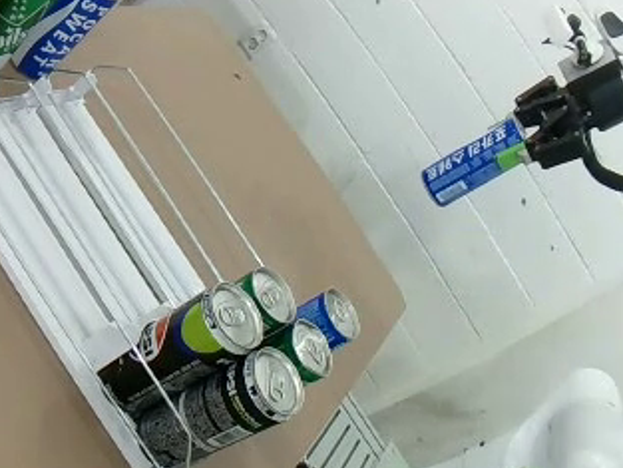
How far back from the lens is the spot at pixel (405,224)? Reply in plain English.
7.1 ft or so.
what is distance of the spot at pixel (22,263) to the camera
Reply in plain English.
Looks like 1.8 ft.
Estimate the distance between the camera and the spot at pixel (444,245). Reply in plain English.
7.0 ft, roughly.
